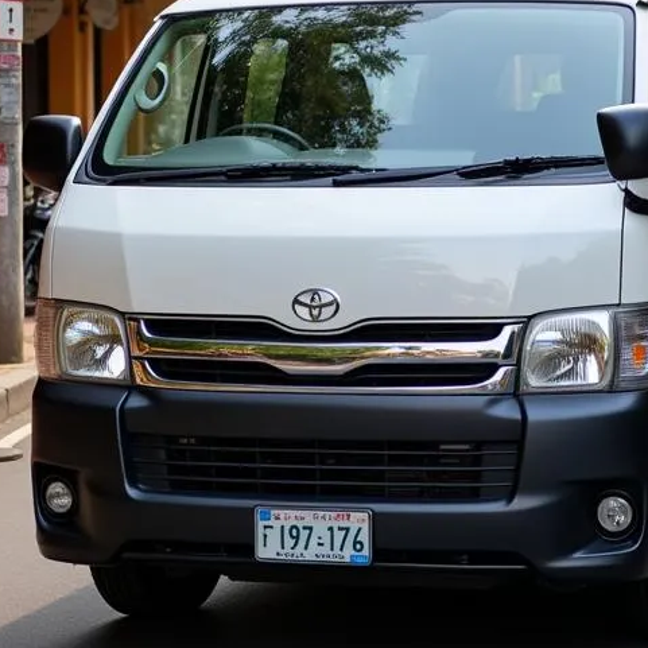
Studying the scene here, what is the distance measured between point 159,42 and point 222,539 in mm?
1819

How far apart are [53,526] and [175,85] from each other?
154cm

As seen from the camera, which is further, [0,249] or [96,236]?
[0,249]

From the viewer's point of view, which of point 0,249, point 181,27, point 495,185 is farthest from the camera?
point 0,249

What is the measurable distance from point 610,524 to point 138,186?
5.51 ft

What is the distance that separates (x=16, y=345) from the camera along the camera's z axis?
13.3m

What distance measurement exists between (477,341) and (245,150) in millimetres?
1110

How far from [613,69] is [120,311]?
63.5 inches

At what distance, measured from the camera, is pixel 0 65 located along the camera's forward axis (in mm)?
12994

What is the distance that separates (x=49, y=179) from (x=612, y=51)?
1759 mm

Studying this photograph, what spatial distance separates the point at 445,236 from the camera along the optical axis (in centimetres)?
539

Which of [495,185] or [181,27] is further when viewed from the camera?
[181,27]

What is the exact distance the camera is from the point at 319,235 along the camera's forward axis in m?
5.48

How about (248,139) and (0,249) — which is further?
(0,249)

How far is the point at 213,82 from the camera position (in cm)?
647

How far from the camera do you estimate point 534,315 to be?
534 cm

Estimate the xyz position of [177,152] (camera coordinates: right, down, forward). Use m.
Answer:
(-0.44, -0.52, 6.16)

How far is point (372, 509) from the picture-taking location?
17.7ft

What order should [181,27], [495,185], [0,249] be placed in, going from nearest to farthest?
[495,185]
[181,27]
[0,249]

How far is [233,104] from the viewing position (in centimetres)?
638

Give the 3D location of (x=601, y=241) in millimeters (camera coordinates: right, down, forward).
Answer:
(738, -218, 5377)

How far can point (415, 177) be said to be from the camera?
224 inches

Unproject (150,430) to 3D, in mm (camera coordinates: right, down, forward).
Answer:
(-471, 287, 5577)
